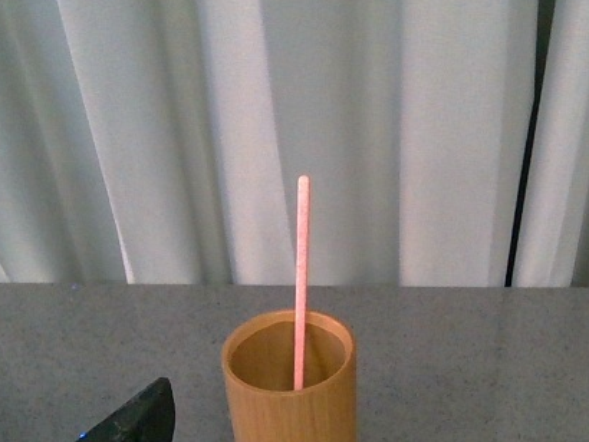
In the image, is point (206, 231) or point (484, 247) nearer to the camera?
point (484, 247)

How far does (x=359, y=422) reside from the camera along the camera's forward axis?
1.485 feet

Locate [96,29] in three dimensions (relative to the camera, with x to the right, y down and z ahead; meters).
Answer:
(-0.174, -0.169, 0.540)

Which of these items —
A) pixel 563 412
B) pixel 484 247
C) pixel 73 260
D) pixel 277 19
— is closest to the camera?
pixel 563 412

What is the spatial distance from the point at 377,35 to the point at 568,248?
12.04 inches

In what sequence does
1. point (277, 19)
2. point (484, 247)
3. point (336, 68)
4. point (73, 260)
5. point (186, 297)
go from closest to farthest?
point (277, 19), point (336, 68), point (484, 247), point (186, 297), point (73, 260)

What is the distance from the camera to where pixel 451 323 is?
567mm

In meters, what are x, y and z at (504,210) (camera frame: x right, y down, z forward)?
(0.223, -0.012, 0.591)

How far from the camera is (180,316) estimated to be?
61.4cm

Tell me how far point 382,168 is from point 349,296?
0.474 ft

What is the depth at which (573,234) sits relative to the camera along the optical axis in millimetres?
595

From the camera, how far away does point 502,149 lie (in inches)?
21.71

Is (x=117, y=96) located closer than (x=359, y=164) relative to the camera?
Yes

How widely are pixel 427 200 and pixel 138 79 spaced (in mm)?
307

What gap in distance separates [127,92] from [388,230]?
30.7 centimetres

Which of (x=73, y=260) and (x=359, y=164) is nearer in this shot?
(x=359, y=164)

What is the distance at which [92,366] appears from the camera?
54.8 centimetres

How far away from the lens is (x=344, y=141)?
59.0 cm

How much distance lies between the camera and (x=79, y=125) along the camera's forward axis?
648 mm

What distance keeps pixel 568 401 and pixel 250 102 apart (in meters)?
0.393

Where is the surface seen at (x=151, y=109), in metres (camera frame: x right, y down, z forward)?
(-0.138, -0.108, 0.586)

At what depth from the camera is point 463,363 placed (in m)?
0.510

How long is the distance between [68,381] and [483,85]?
46.7cm
